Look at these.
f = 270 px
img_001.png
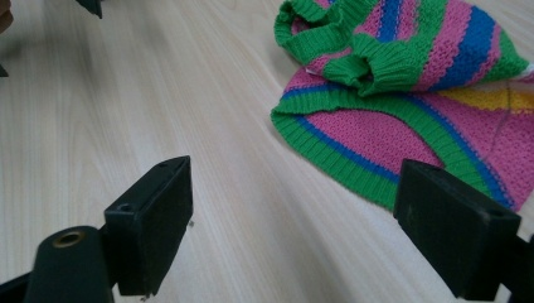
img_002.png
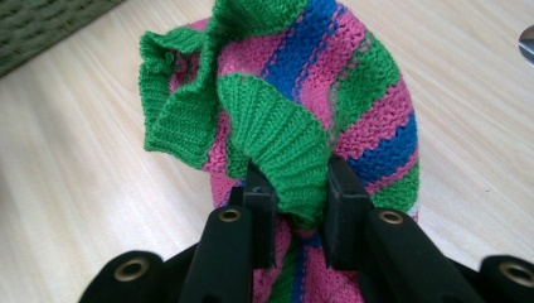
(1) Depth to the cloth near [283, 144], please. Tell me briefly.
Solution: It's about 0.080 m away.
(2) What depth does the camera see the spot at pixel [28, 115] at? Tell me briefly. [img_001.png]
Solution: Roughly 0.242 m from the viewpoint.
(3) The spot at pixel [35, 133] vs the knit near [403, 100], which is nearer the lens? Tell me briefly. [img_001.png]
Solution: The knit near [403, 100] is closer.
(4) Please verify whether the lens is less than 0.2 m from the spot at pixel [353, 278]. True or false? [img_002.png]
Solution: True
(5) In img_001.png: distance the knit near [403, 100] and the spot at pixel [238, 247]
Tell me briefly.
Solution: About 0.151 m apart.
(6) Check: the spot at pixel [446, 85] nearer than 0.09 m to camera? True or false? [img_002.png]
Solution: False
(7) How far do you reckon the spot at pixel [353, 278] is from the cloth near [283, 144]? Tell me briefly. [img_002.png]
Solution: It's about 0.047 m.
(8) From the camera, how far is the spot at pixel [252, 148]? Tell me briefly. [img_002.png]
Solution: About 0.081 m from the camera.
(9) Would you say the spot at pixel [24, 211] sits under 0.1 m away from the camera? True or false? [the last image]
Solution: False
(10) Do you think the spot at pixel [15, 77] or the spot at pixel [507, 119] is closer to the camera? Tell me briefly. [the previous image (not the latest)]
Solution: Pretty sure it's the spot at pixel [507, 119].
